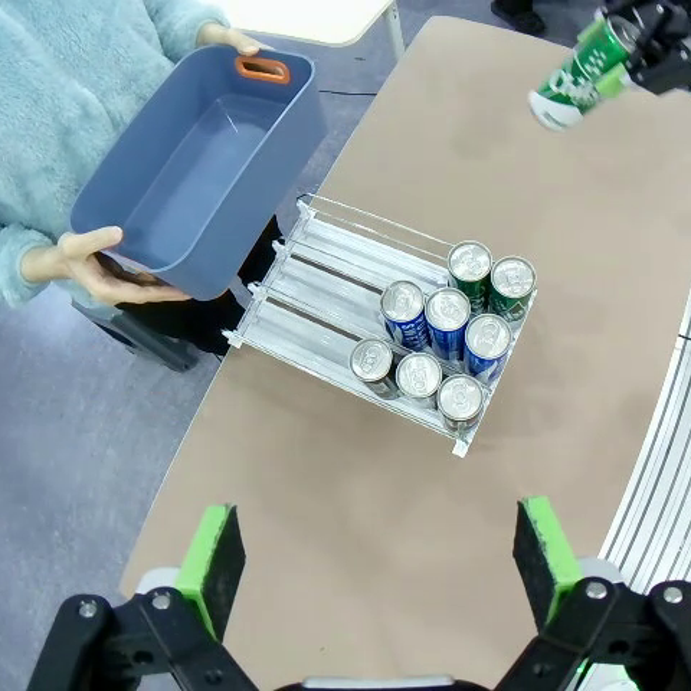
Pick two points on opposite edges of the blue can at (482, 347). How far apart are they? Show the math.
Physical span: about 4.6 cm
Edges: (465, 345), (507, 352)
Span in pixels = sqrt((507 - 465)^2 + (352 - 345)^2) = 43 px
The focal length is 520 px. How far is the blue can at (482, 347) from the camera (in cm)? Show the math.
Depth = focal length * physical span / span in pixels = 520 * 4.6 / 43 = 55.6 cm
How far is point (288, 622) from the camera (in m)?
0.638
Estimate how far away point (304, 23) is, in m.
0.942
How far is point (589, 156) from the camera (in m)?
0.755
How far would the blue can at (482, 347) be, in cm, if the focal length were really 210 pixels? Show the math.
Depth = focal length * physical span / span in pixels = 210 * 4.6 / 43 = 22.5 cm
